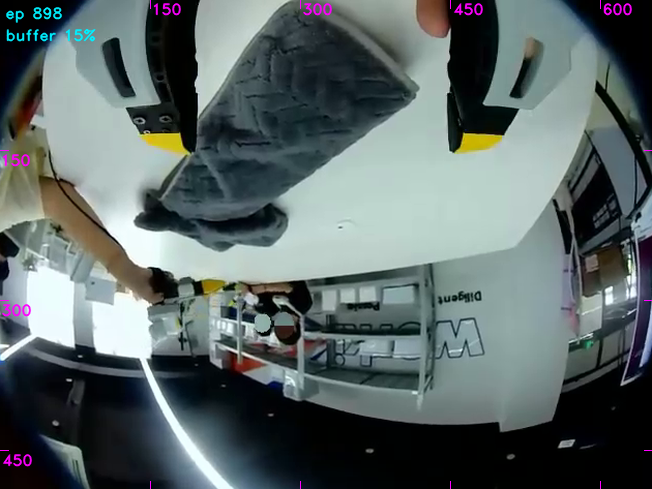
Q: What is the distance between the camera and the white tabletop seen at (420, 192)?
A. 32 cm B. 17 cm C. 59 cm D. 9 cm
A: A
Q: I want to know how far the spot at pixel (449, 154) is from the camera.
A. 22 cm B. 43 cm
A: A
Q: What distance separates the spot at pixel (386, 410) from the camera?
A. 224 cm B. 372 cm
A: A
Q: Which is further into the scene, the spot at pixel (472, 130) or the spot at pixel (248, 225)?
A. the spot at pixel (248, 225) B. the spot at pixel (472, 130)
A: A
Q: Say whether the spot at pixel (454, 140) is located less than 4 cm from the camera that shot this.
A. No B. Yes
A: A
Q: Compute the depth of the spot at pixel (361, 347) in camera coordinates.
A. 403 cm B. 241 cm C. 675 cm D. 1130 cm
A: B
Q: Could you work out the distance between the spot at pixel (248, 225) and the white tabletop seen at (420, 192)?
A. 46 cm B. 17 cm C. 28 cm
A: C
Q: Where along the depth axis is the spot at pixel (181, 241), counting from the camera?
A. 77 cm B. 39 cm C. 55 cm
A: C
